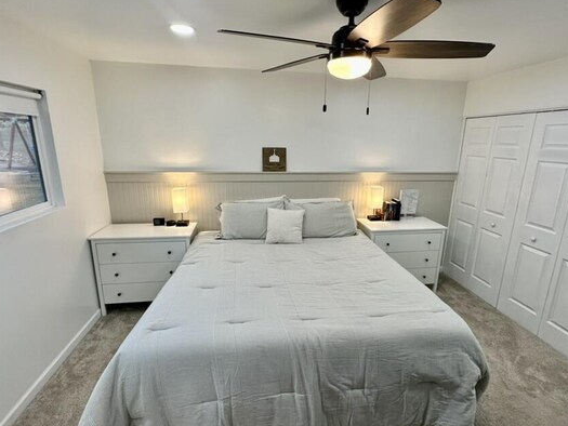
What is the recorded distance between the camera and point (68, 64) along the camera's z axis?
235cm

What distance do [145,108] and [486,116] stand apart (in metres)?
3.43

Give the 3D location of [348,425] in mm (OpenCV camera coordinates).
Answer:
(334, 1082, 1480)

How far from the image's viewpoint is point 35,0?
1535 mm

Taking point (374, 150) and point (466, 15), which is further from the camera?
point (374, 150)

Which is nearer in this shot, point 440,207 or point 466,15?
point 466,15

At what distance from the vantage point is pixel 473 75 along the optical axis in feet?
9.32

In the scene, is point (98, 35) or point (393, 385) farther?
point (98, 35)

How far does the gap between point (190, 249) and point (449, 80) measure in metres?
3.21

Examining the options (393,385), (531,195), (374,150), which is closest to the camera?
(393,385)

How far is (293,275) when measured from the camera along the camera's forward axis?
6.71ft

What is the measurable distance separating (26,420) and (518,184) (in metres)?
3.97

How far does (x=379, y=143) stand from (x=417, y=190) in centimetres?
70

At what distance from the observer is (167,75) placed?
9.25ft

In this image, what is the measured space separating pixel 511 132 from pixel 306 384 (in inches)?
112

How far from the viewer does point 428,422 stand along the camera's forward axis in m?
1.52

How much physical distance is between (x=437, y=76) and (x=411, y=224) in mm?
1569

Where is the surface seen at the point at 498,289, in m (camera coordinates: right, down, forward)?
(2.10, 0.75, 2.78)

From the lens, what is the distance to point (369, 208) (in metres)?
3.31

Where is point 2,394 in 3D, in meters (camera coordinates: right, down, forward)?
(-1.53, 0.99, 1.65)

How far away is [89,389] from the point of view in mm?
1941

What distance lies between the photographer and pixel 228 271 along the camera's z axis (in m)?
2.08

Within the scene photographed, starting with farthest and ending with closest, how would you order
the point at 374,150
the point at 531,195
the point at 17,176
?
1. the point at 374,150
2. the point at 531,195
3. the point at 17,176
